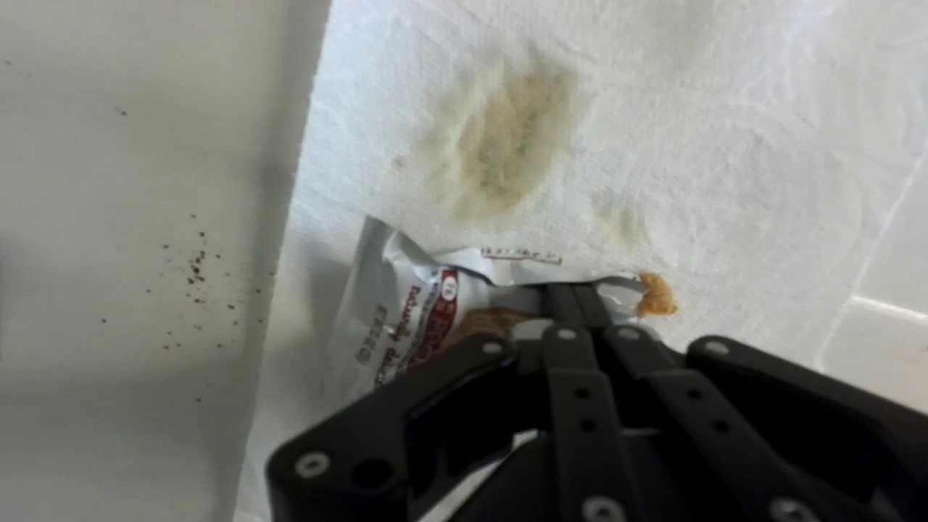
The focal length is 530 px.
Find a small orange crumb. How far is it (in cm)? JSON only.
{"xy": [656, 296], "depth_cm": 16.9}
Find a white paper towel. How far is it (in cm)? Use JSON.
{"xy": [724, 217], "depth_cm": 16.7}
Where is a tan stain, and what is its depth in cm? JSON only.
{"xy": [515, 138], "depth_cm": 15.5}
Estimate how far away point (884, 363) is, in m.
0.188
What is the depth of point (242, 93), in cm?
14.8
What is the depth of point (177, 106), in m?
0.147
